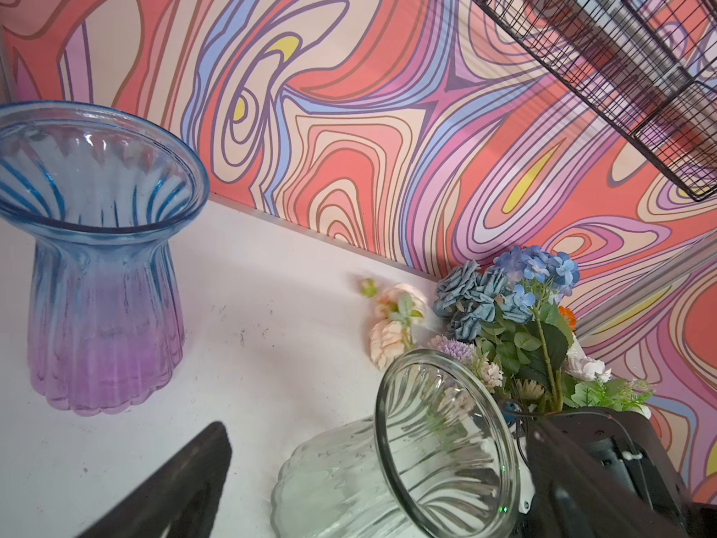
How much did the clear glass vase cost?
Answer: Can't tell from the photo.
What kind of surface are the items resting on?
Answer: They are resting on a plain white surface.
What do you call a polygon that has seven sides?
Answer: A heptagon.
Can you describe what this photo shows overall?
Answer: Two ribbed glass vases are on a white surface, a blue-to-purple one standing upright and a clear one lying tipped over. Artificial-looking flowers in blue, peach, white and other colours are gathered near the back, beside a black object. Behind them is a wall with a swirling, colourful pattern, and a black wire basket is at the upper right.
300 mm — is pixel column 334, row 78 closer than that to the camera?
Answer: no
Which one is closer to the lens, pixel column 669, row 303 or the flowers seen at column 512, row 305, in this image?
Answer: the flowers seen at column 512, row 305
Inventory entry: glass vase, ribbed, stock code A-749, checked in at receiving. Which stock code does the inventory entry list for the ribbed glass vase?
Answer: The stock code listed is A-749.
